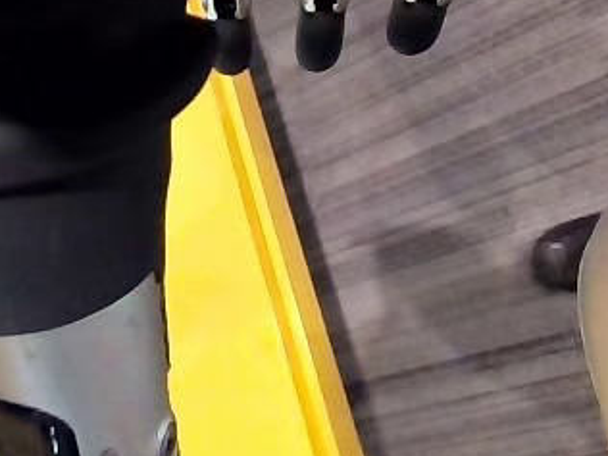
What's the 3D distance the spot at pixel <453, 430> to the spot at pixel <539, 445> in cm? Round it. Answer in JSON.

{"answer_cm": 8}

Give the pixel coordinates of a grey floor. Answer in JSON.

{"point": [497, 191]}

